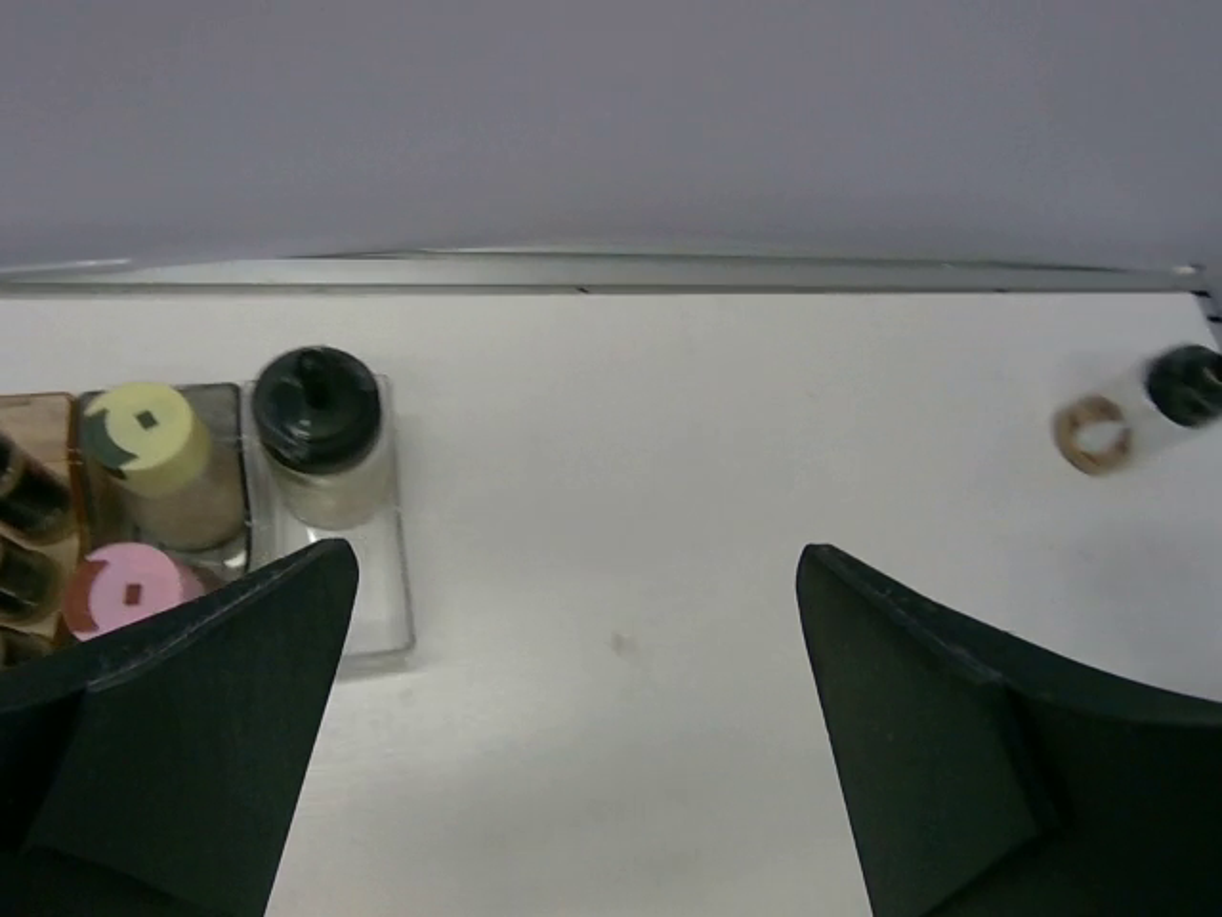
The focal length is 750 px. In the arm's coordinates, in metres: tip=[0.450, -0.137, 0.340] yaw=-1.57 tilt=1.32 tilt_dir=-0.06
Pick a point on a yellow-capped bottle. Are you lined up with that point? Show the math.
Yellow-capped bottle: pixel (149, 432)
Where the gripper would land, going straight down: (460, 722)
Error right in the image: about -0.162 m
Error up in the image: about 0.112 m
Image right, in the arm's axes = (cos(yaw), sin(yaw)) = (cos(-1.57), sin(-1.57)) = (0.001, -1.000)
Image up, in the arm's axes = (-sin(yaw), cos(yaw)) = (1.000, 0.001)
Move = error right * image right + error up * image up = -0.162 * (0.001, -1.000) + 0.112 * (1.000, 0.001) = (0.112, 0.162) m
New position = tip + move = (0.450, -0.137) + (0.112, 0.162) = (0.562, 0.025) m
Length of the move = sqrt(0.112^2 + 0.162^2) = 0.197 m
Lined up (within 0.02 m)? 0.197 >= 0.02, so no
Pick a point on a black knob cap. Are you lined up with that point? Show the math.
Black knob cap: pixel (316, 417)
Where the gripper would land, going straight down: (460, 722)
Error right in the image: about -0.089 m
Error up in the image: about 0.127 m
Image right, in the arm's axes = (cos(yaw), sin(yaw)) = (cos(-1.57), sin(-1.57)) = (0.001, -1.000)
Image up, in the arm's axes = (-sin(yaw), cos(yaw)) = (1.000, 0.001)
Move = error right * image right + error up * image up = -0.089 * (0.001, -1.000) + 0.127 * (1.000, 0.001) = (0.127, 0.089) m
New position = tip + move = (0.450, -0.137) + (0.127, 0.089) = (0.577, -0.048) m
Length of the move = sqrt(0.127^2 + 0.089^2) = 0.155 m
Lined up (within 0.02 m)? 0.155 >= 0.02, so no
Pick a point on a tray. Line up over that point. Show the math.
Tray: pixel (392, 616)
Where the gripper would land, going straight down: (460, 722)
Error right in the image: about -0.046 m
Error up in the image: about 0.059 m
Image right, in the arm's axes = (cos(yaw), sin(yaw)) = (cos(-1.57), sin(-1.57)) = (0.001, -1.000)
Image up, in the arm's axes = (-sin(yaw), cos(yaw)) = (1.000, 0.001)
Move = error right * image right + error up * image up = -0.046 * (0.001, -1.000) + 0.059 * (1.000, 0.001) = (0.059, 0.046) m
New position = tip + move = (0.450, -0.137) + (0.059, 0.046) = (0.509, -0.091) m
Length of the move = sqrt(0.059^2 + 0.046^2) = 0.075 m
Lined up already (within 0.02 m)? 0.075 >= 0.02, so no
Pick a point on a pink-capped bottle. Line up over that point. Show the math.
Pink-capped bottle: pixel (126, 585)
Where the gripper would land, going straight down: (460, 722)
Error right in the image: about -0.155 m
Error up in the image: about 0.040 m
Image right, in the arm's axes = (cos(yaw), sin(yaw)) = (cos(-1.57), sin(-1.57)) = (0.001, -1.000)
Image up, in the arm's axes = (-sin(yaw), cos(yaw)) = (1.000, 0.001)
Move = error right * image right + error up * image up = -0.155 * (0.001, -1.000) + 0.040 * (1.000, 0.001) = (0.040, 0.155) m
New position = tip + move = (0.450, -0.137) + (0.040, 0.155) = (0.490, 0.018) m
Length of the move = sqrt(0.040^2 + 0.155^2) = 0.160 m
Lined up already (within 0.02 m)? 0.160 >= 0.02, so no
